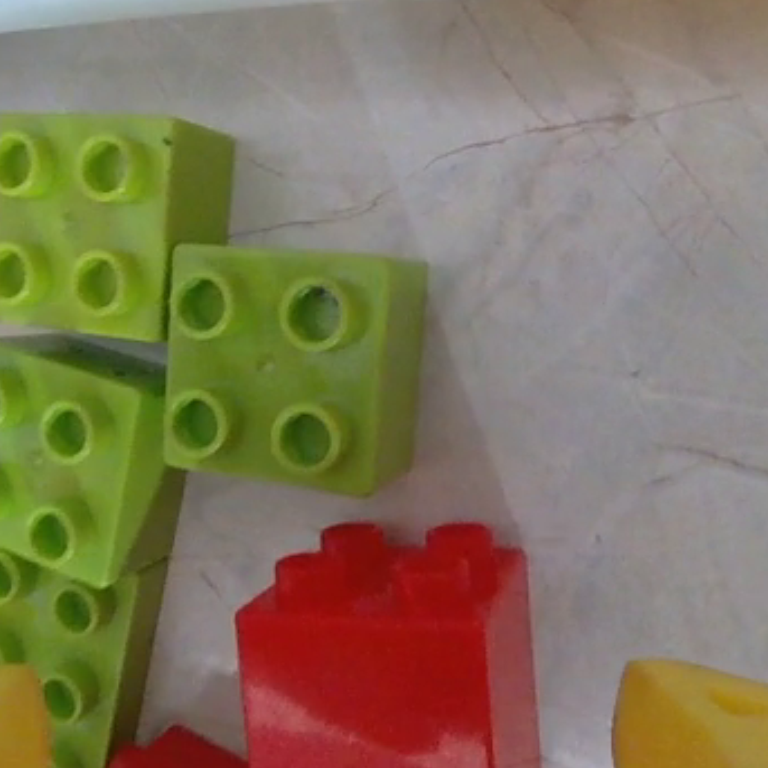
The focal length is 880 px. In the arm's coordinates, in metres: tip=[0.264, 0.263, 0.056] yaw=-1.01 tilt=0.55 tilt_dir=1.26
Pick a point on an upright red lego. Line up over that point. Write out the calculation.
Upright red lego: pixel (392, 699)
Going straight down, the gripper lands at: (367, 665)
Error right in the picture ≈ 0.002 m
Error up in the picture ≈ -0.004 m
Picture right, in the arm's axes = (cos(yaw), sin(yaw)) = (cos(-1.01), sin(-1.01)) = (0.532, -0.847)
Picture up, in the arm's axes = (-sin(yaw), cos(yaw)) = (0.847, 0.532)
Move = error right × picture right + error up × picture up = 0.002 × (0.532, -0.847) + (-0.004) × (0.847, 0.532) = (-0.002, -0.004) m
New position = tip + move = (0.264, 0.263) + (-0.002, -0.004) = (0.262, 0.259) m
Length of the move = √((-0.002)² + (-0.004)²) = 0.004 m
Lined up before the move (within 0.02 m)? 0.004 < 0.02, so yes
